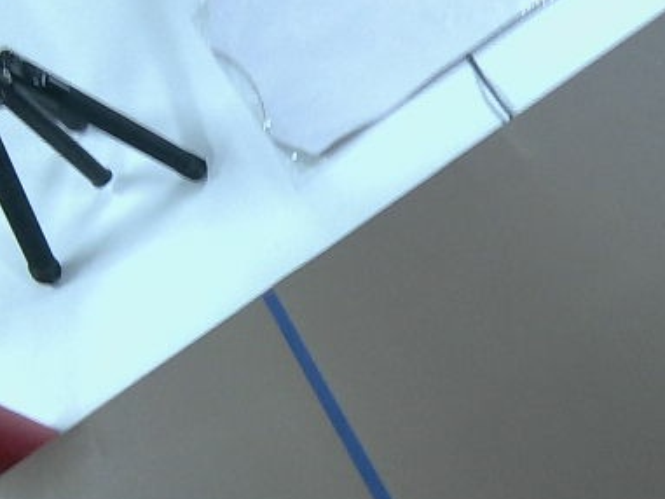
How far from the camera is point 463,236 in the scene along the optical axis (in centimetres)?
51.2

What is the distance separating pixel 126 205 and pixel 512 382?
0.42 m

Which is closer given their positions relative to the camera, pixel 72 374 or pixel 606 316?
pixel 606 316

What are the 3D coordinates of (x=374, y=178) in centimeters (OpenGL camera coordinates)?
(3.4, 5.7, -66.0)

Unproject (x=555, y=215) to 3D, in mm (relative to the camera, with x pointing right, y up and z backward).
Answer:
(139, 21, -495)

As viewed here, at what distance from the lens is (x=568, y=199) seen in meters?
0.50

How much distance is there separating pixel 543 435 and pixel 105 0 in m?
0.70

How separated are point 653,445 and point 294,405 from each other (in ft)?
0.70

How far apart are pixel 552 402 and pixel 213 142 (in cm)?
42.2

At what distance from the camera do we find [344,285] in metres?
0.53

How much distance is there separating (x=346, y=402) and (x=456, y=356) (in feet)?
0.24

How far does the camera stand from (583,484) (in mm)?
412

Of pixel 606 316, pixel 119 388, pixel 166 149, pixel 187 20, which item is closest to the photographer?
pixel 606 316

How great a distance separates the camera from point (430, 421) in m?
0.46

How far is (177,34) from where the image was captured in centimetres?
84.2

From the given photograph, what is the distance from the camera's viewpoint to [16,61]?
2.297ft

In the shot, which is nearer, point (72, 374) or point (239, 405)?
point (239, 405)

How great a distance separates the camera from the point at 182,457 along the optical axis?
1.690ft

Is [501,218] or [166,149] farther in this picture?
[166,149]

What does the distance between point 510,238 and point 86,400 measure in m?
0.36

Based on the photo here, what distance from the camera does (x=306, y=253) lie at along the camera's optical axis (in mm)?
649

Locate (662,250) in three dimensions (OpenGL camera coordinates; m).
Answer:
(0.193, 0.000, -0.459)

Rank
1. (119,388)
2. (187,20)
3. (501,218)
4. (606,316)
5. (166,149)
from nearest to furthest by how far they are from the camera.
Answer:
(606,316) → (501,218) → (119,388) → (166,149) → (187,20)
